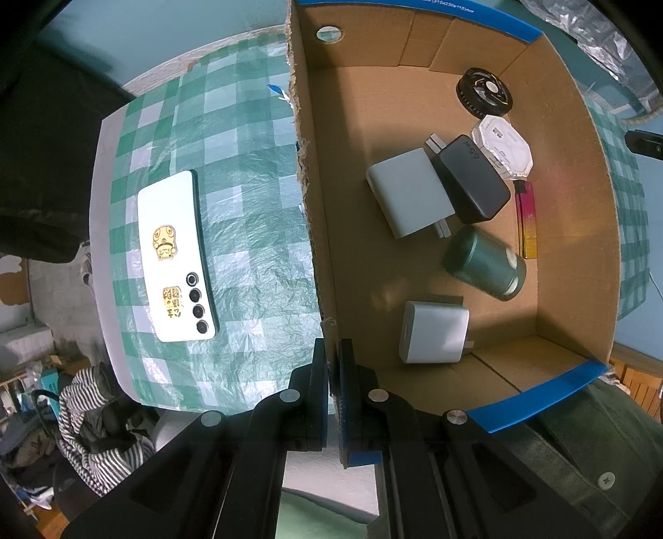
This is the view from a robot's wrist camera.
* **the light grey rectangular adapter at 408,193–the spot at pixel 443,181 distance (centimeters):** 3.4
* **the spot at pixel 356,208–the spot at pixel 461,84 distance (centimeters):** 17.5
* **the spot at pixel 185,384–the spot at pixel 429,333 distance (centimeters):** 24.3
